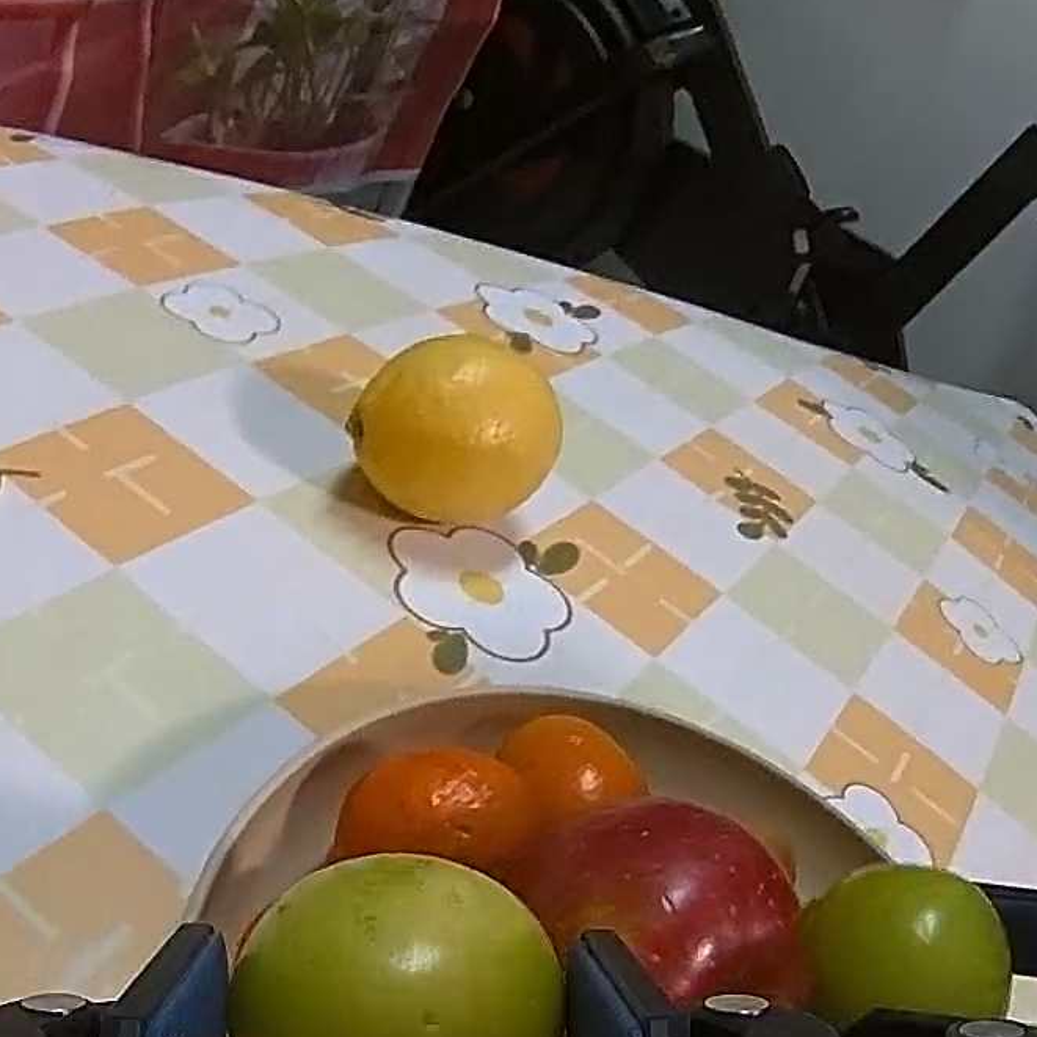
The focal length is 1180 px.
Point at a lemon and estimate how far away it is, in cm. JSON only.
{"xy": [458, 425], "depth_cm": 31.8}
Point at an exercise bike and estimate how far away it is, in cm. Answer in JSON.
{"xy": [720, 87], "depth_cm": 122.4}
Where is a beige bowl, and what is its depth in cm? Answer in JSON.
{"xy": [259, 825], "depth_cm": 21.8}
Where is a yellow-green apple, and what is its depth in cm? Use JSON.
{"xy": [400, 1006], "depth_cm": 13.8}
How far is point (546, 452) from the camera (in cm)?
33.7
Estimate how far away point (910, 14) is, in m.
1.257
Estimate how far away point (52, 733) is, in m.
0.251
